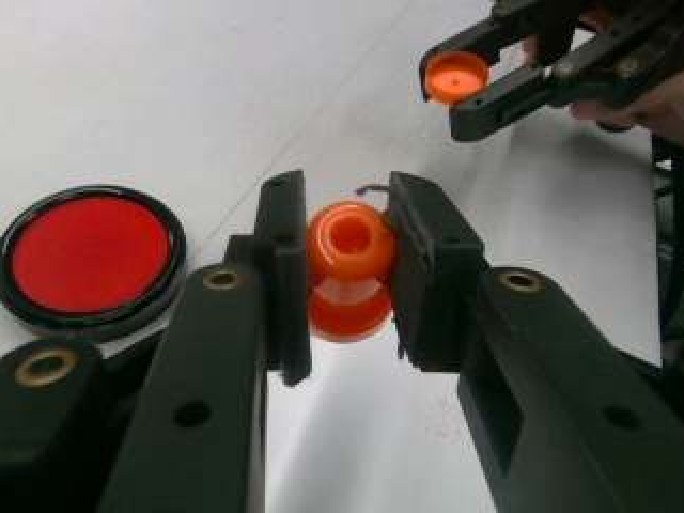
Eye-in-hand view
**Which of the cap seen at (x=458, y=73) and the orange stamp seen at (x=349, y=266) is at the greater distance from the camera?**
the cap

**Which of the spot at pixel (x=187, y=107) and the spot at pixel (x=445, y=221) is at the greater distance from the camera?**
the spot at pixel (x=187, y=107)

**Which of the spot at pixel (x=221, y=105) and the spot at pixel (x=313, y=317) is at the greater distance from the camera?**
the spot at pixel (x=221, y=105)

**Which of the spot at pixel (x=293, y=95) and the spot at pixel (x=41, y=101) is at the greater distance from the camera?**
the spot at pixel (x=293, y=95)

